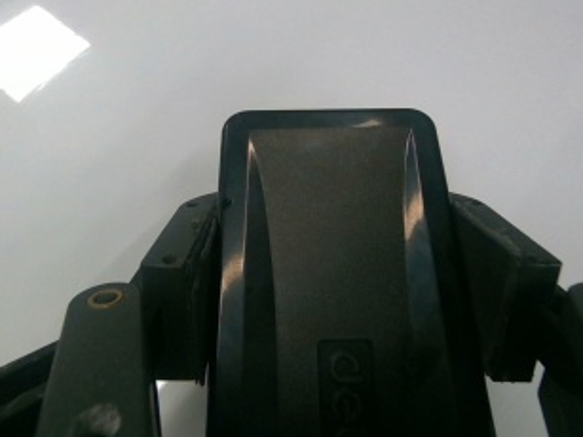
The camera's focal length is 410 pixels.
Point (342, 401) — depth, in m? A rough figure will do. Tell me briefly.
The distance from the camera to point (342, 401) is 0.07 meters.
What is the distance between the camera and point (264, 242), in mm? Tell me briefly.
The camera is separated from point (264, 242) by 82 millimeters.
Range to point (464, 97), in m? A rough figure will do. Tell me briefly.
Point (464, 97) lies at roughly 0.14 meters from the camera.
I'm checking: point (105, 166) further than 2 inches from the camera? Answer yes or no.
Yes
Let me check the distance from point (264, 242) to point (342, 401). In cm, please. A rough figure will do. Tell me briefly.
The direct distance between point (264, 242) and point (342, 401) works out to 3 centimeters.
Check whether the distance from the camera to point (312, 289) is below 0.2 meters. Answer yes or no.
Yes
